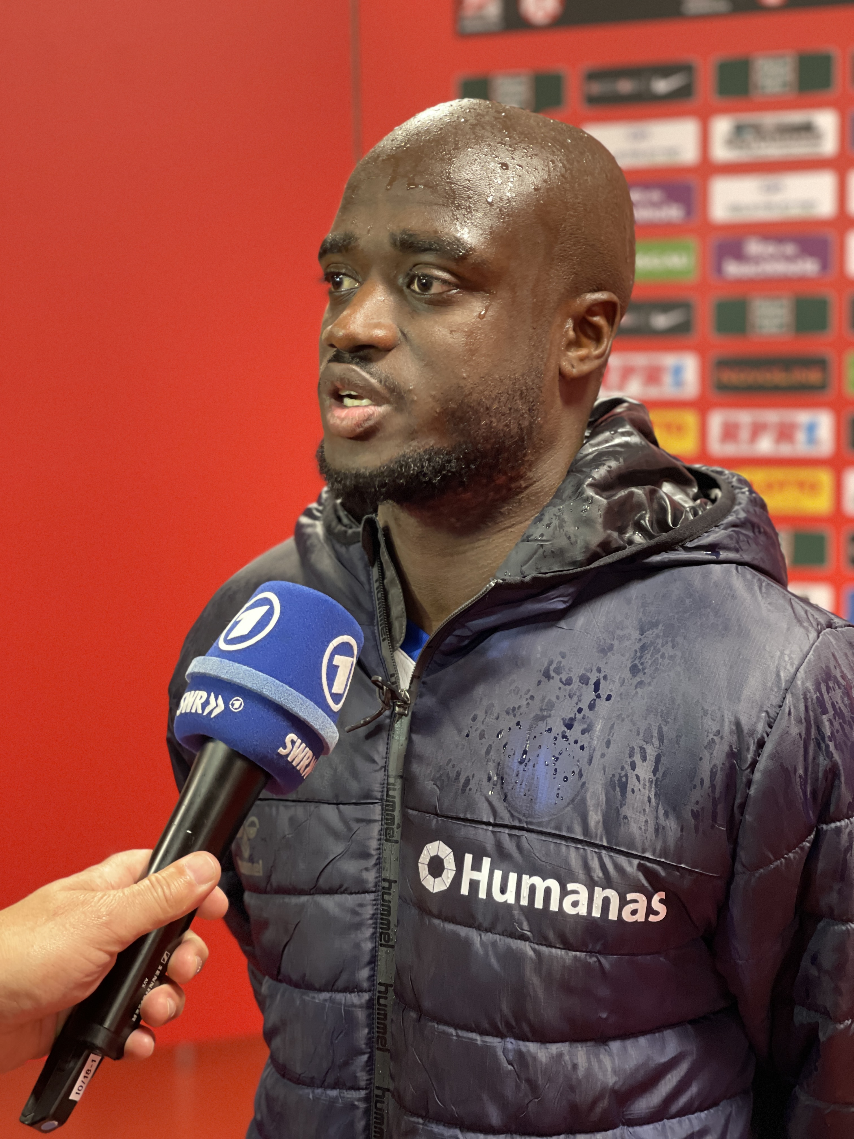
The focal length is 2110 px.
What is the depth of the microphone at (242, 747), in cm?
110.1
